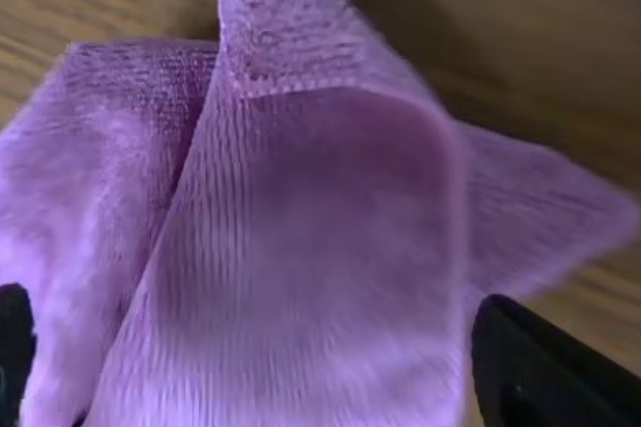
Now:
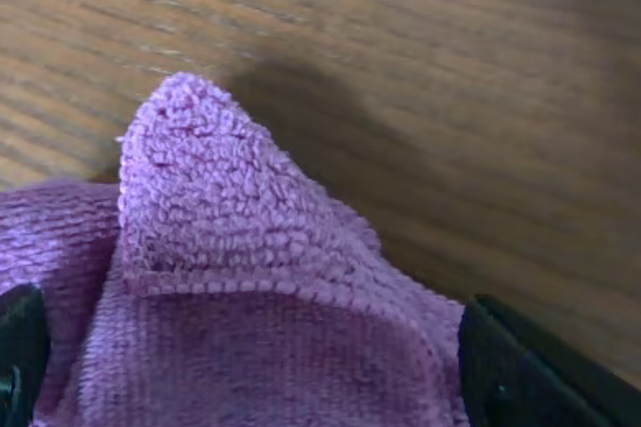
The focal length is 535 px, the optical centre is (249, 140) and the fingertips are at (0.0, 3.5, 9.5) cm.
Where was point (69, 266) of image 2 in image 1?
[173, 90]
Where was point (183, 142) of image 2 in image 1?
out of view
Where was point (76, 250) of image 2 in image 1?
[177, 79]
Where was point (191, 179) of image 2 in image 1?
[276, 14]
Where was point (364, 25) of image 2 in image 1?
out of view
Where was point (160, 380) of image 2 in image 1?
[254, 165]
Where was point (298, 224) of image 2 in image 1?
[358, 41]
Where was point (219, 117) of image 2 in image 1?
out of view
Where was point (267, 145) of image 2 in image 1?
out of view
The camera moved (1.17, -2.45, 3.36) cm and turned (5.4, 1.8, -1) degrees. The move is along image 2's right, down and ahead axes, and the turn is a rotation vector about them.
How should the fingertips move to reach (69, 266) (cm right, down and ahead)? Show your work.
In image 1: (173, 90)
Lens distortion: small
With the camera's turn undone = (173, 90) rotated by (-5.4, -1.8, 1) degrees = (157, 139)
Parallax in y = 139 − 266 = -127 px
Pixels from centre = 139 − 140 = -1 px
Depth = (focal length × move down − pixels from centre × move ahead) ÷ parallax = (535 × (-2.45) − (-1) × 3.36) ÷ (-127) = (-1310.75 − (-3.36)) ÷ (-127) = -1307.39 ÷ (-127) = 10.3 cm
Right of the camera = (x − centre x) × depth ÷ focal length = (69 − 249) × 10.3 ÷ 535 = -3.5 cm
Down from the camera = (y − centre y) × depth ÷ focal length = (266 − 140) × 10.3 ÷ 535 = 2.4 cm
Offset = (right, down, depth) − fingertips = (-3.5, 2.4, 10.3) − (0.0, 3.5, 9.5) = (-3.5, -1.1, 0.8) cm
Between the fingers? maybe
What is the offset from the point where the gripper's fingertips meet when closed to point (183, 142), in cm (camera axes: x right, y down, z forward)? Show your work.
In image 1: out of view, so can't triangulate
Estimated depth ≈ 9.4 cm
Right of the camera = (x − centre x) × depth ÷ focal length = (183 − 249) × 9.4 ÷ 535 = -1.2 cm
Down from the camera = (y − centre y) × depth ÷ focal length = (142 − 140) × 9.4 ÷ 535 = 0.0 cm
Offset = (right, down, depth) − fingertips = (-1.2, 0.0, 9.4) − (0.0, 3.5, 9.5) = (-1.2, -3.5, -0.1) cm
Between the fingers? no
